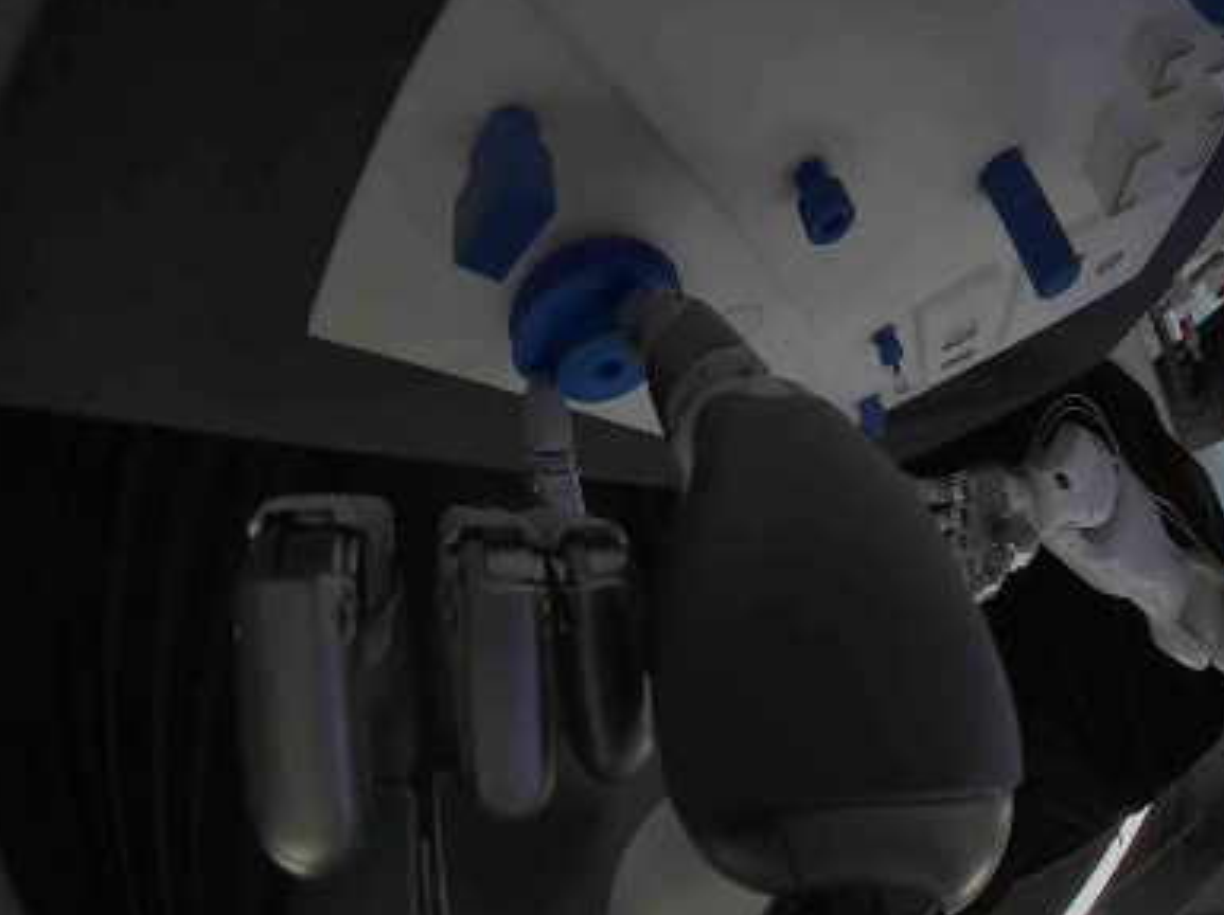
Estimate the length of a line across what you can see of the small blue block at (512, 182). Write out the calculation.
Real size: about 3.2 cm
Edges: (484, 279), (533, 111)
Apparent size = sqrt((533 - 484)^2 + (279 - 111)^2) = 175 px
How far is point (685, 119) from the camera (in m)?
0.077
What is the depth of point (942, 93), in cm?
7.5
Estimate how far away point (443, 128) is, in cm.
7.8
